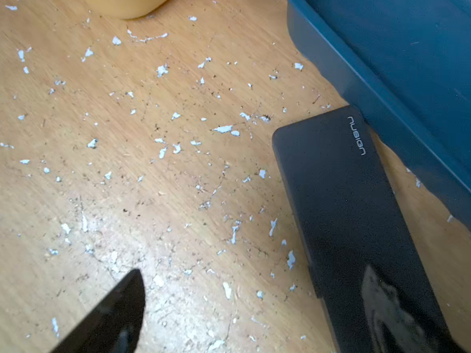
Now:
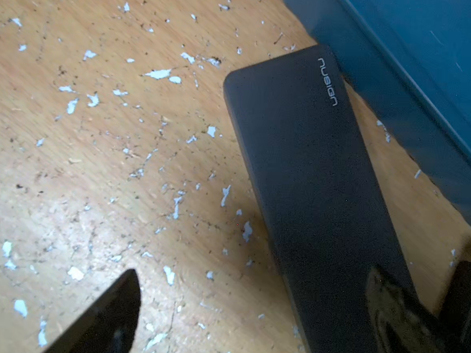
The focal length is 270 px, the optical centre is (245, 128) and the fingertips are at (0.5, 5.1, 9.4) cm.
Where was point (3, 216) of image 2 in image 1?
[113, 232]
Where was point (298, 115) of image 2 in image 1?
[332, 162]
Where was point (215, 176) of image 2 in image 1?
[265, 210]
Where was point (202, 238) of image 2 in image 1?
[254, 261]
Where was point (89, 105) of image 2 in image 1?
[174, 152]
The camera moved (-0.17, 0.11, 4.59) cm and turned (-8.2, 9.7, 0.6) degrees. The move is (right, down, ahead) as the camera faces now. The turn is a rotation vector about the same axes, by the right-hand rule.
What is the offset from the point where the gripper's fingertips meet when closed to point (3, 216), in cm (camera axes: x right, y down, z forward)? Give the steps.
In image 1: (113, 232)
Lens distortion: small
Without the rotation = (113, 232) rotated by (8.2, -9.7, -0.6) degrees = (60, 199)
Disparity in x = 60 - 3 = 57 px
Pixels from centre = 60 - 245 = -185 px
Depth = (focal length · move right - pixels from centre · move ahead) / disparity = (270 · (-0.17) - (-185) · 4.59) / 57 = (-45.9 - (-849.15)) / 57 = 803.25 / 57 = 14.1 cm
Right of the camera ≈ -12.7 cm
Down from the camera ≈ 4.3 cm
Offset = (right, down, depth) - fingertips = (-12.7, 4.3, 14.1) - (0.5, 5.1, 9.4) = (-13.2, -0.8, 4.7) cm
If I closed now, would that point be between the fingertips? no
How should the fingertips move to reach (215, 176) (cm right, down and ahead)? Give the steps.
In image 1: (265, 210)
Lens distortion: small
Without the rotation = (265, 210) rotated by (8.2, -9.7, -0.6) degrees = (220, 169)
Disparity in y = 169 - 176 = -7 px, too small to triangulate
Estimated depth ≈ 16.5 cm
Right of the camera = (x - centre x) · depth / focal length = (215 - 245) · 16.5 / 270 = -1.8 cm
Down from the camera = (y - centre y) · depth / focal length = (176 - 128) · 16.5 / 270 = 2.9 cm
Offset = (right, down, depth) - fingertips = (-1.8, 2.9, 16.5) - (0.5, 5.1, 9.4) = (-2.3, -2.2, 7.1) cm
If I closed now, would that point be between the fingertips? no
